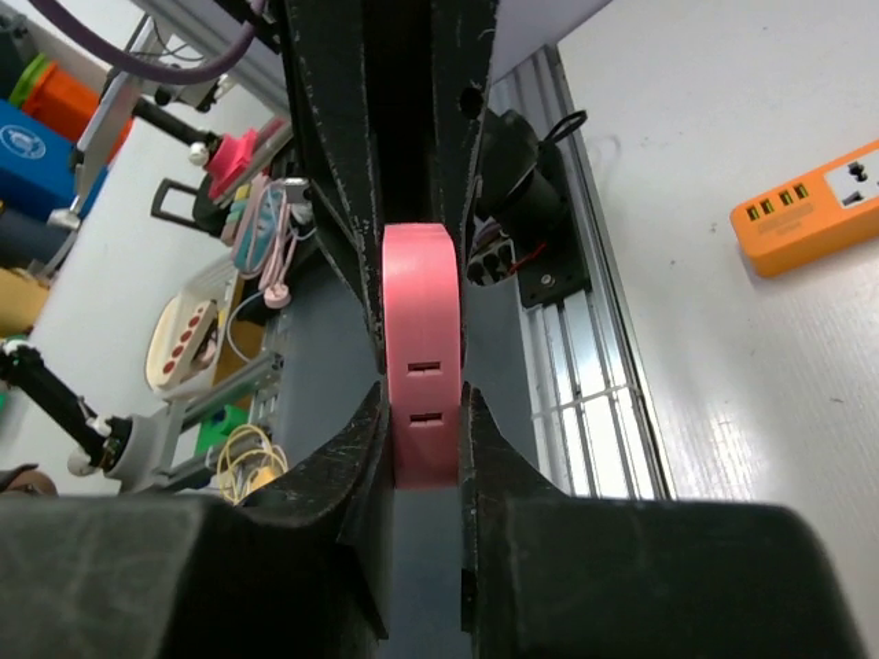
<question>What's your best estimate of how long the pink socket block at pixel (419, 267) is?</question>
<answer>About 0.066 meters</answer>
